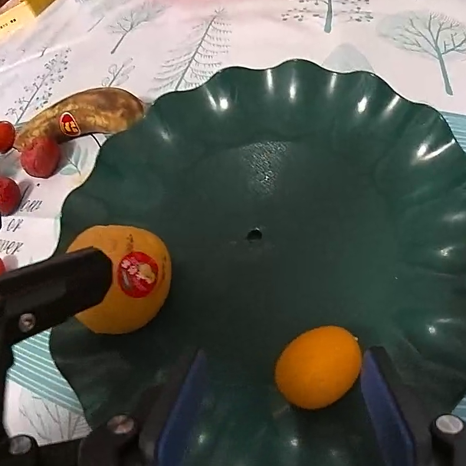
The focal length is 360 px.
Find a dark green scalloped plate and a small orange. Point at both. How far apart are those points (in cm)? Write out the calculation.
Dark green scalloped plate: pixel (303, 196), depth ≈ 19.0 cm
Small orange: pixel (319, 364), depth ≈ 13.3 cm
Offset across the image ≈ 7.3 cm
Depth offset = 19.0 - 13.3 = 5.7 cm
Total distance = √(offset across the image² + depth offset²) = √(7.3² + 5.7²) = 9.3 cm
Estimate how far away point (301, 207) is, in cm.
18.7
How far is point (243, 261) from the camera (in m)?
0.18
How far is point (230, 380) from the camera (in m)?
0.16
